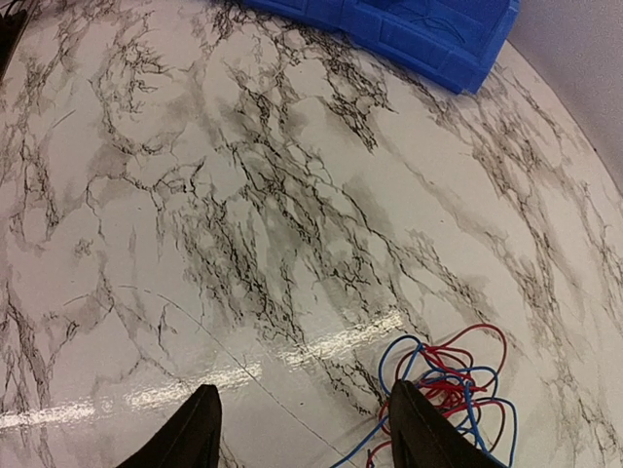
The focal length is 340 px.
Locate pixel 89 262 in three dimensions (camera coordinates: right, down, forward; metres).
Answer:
(-0.153, 0.022, 0.206)

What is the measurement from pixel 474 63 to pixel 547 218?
0.157 meters

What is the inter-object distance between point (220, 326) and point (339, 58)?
27.5 cm

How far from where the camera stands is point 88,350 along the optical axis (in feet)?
0.598

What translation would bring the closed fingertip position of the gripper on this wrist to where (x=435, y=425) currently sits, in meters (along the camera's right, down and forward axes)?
(0.030, -0.006, -0.027)

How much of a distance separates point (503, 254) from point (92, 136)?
0.362m

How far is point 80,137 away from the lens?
0.249 m

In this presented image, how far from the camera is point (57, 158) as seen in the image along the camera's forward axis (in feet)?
0.784

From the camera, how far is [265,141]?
25.8 cm

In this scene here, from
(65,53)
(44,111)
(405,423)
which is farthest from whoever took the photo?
(65,53)

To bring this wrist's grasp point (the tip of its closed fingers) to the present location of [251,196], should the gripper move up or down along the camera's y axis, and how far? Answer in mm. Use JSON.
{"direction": "up", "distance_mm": 77}

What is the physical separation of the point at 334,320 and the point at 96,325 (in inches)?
6.26

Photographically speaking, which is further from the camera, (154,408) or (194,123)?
(194,123)

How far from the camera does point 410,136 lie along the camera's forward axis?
274mm

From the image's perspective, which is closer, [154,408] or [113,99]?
[154,408]

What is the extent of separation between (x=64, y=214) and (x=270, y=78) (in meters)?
0.215

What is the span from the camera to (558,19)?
302mm

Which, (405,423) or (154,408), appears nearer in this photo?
(405,423)

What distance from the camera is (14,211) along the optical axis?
21.6 cm

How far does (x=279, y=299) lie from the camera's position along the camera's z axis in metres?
0.210

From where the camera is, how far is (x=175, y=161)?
24.5cm

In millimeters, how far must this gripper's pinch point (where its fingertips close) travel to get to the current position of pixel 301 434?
108

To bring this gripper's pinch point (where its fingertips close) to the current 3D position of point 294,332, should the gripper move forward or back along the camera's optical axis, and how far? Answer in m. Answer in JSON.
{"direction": "forward", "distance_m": 0.108}

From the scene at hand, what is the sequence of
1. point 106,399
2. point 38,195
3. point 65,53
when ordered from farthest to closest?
1. point 65,53
2. point 38,195
3. point 106,399

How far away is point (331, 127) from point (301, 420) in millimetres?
221

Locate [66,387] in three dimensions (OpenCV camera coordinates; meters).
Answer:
(-0.159, 0.105, 0.170)

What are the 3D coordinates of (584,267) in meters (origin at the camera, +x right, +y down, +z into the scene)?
(0.265, 0.034, 0.238)
